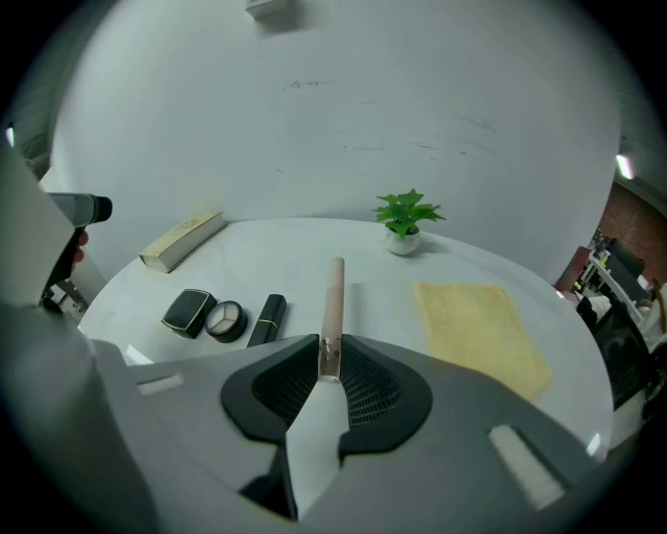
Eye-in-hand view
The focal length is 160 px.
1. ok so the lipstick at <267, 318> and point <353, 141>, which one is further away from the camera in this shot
Point <353, 141> is the more distant one.
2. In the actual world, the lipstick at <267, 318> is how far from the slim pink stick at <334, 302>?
approx 7.6 cm
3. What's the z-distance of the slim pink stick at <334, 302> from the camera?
About 13.5 cm from the camera.
